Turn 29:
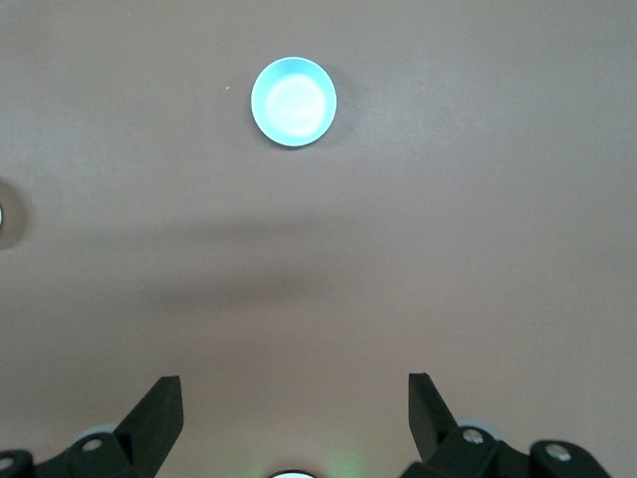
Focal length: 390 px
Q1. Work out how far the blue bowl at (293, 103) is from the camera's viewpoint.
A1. 576 mm

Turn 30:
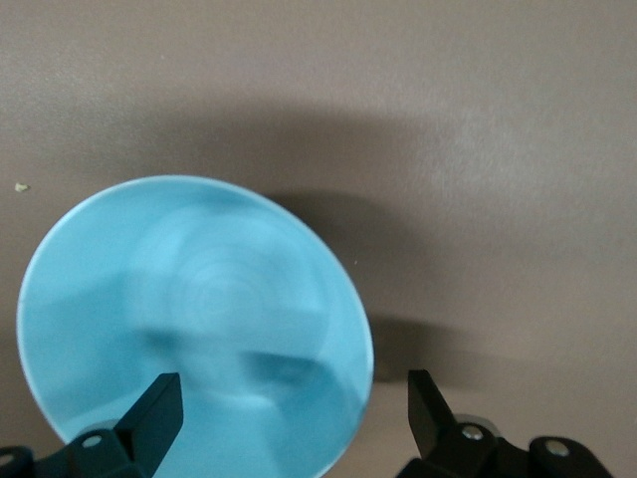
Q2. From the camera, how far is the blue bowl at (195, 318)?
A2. 173 mm

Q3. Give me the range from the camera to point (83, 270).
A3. 147 mm

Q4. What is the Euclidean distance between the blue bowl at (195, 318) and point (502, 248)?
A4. 135 mm

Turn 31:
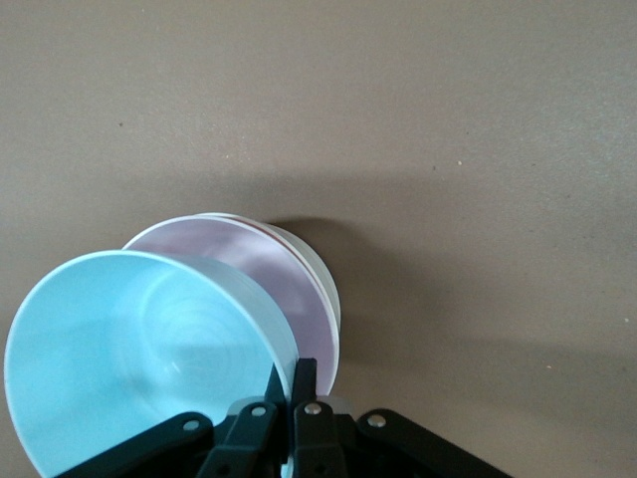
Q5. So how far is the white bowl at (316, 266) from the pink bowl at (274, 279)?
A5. 25 mm

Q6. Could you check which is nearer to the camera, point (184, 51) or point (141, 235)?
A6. point (141, 235)

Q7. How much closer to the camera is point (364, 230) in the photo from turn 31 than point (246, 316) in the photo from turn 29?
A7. 440 mm

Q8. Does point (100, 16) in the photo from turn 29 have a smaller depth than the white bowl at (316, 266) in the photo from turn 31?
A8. no

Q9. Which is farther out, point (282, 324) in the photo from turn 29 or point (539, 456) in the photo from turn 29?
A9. point (282, 324) in the photo from turn 29

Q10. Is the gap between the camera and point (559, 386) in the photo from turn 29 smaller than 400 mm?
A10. no

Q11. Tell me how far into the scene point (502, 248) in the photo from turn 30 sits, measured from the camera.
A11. 157 mm

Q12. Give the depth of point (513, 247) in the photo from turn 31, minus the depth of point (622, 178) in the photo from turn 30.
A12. 38 mm

